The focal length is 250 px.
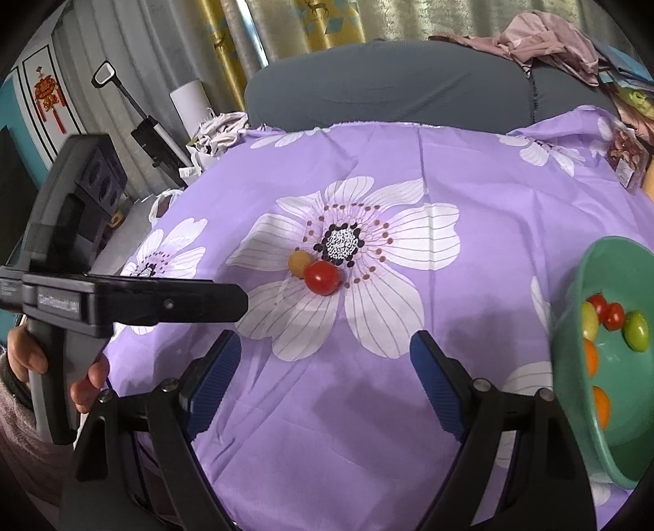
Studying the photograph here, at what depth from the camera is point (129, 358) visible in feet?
0.738

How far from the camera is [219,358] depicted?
89 mm

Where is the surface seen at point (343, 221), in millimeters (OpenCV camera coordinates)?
(15, -49, 266)

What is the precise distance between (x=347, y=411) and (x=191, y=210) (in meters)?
0.428

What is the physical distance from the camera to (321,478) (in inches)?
4.62

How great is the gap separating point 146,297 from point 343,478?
151 millimetres

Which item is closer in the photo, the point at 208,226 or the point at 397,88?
the point at 208,226

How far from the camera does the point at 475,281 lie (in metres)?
0.185

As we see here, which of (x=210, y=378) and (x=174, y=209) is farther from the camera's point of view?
(x=174, y=209)

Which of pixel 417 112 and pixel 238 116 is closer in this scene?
pixel 417 112

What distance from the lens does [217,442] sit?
5.47 inches

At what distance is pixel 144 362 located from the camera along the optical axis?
0.218 m

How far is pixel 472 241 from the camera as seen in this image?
0.205 metres

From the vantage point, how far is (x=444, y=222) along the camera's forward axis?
0.223 metres

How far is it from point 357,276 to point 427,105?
0.469 m

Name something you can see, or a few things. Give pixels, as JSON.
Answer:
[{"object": "green bowl", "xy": [572, 367]}]

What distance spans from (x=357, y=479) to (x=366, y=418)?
0.046 metres

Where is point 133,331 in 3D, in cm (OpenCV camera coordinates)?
(-26.4, 8.6, 25.4)
